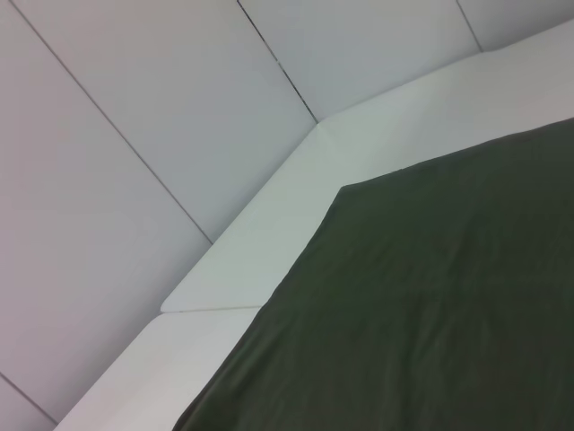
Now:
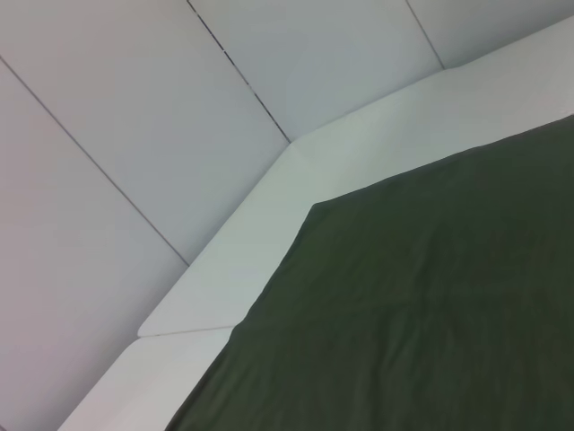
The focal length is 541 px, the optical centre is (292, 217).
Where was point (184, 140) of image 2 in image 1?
[211, 117]
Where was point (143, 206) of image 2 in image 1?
[169, 183]
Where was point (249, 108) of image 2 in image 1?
[278, 86]
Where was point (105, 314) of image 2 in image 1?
[129, 289]
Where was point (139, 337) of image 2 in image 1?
[162, 312]
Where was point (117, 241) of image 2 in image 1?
[143, 217]
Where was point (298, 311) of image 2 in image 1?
[325, 294]
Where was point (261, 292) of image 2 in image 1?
[286, 274]
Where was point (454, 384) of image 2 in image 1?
[490, 378]
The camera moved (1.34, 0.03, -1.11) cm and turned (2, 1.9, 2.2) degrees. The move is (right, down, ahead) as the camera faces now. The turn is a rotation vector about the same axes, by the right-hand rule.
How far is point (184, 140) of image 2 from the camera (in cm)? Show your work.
In image 1: (211, 117)
Lens distortion: small
Corrected for the turn = (211, 117) rotated by (-2, -1.9, -2.2) degrees = (190, 139)
Disparity in x = 190 − 184 = 6 px, too small to triangulate
Depth ≈ 105.1 cm
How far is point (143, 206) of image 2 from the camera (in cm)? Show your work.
In image 1: (169, 183)
Lens distortion: small
Corrected for the turn = (169, 183) rotated by (-2, -1.9, -2.2) degrees = (149, 207)
Disparity in x = 149 − 143 = 6 px, too small to triangulate
Depth ≈ 98.4 cm
